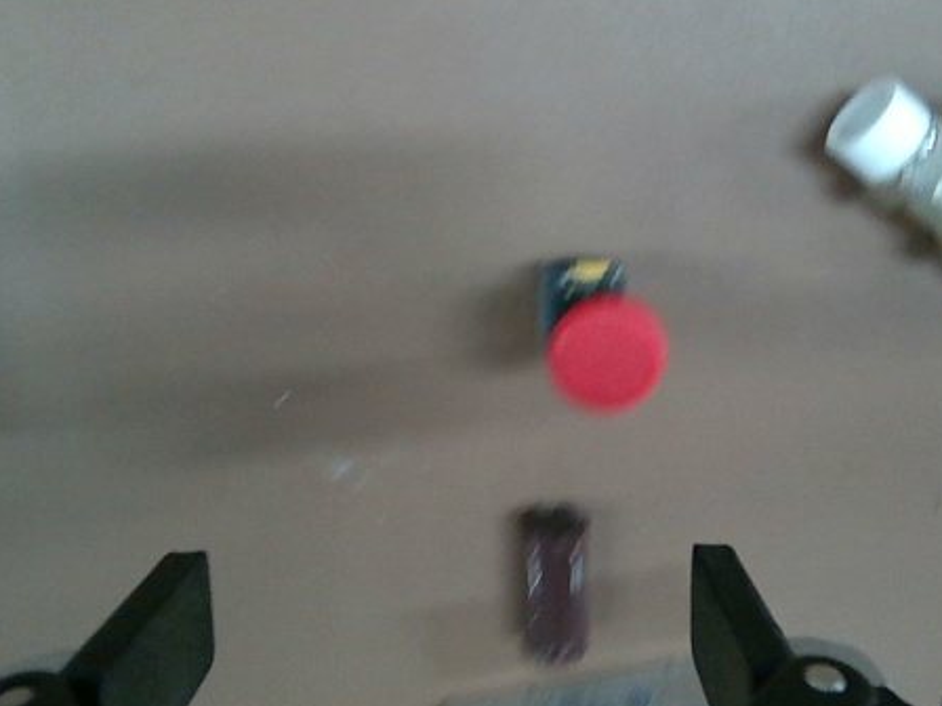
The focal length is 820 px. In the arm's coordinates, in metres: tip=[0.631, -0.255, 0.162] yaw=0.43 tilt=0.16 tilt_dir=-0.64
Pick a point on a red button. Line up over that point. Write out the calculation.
Red button: at (608, 351)
Going straight down, the gripper lands at: (449, 316)
Gap right in the picture ≈ 0.052 m
Gap up in the picture ≈ 0.007 m (measured parallel to the ground, though from here the point appears below the landing spot)
Picture right, in the arm's axes = (cos(yaw), sin(yaw)) = (cos(0.43), sin(0.43)) = (0.909, 0.417)
Picture up, in the arm's axes = (-sin(yaw), cos(yaw)) = (-0.417, 0.909)
Move = gap right · picture right + gap up · picture up = 0.052 · (0.909, 0.417) + 0.007 · (-0.417, 0.909) = (0.044, 0.028) m
Goal = tip + move = (0.631, -0.255) + (0.044, 0.028) = (0.675, -0.227) m
Length of the move = √(0.044² + 0.028²) = 0.052 m
Already lined up (within 0.02 m)? 0.052 ≥ 0.02, so no
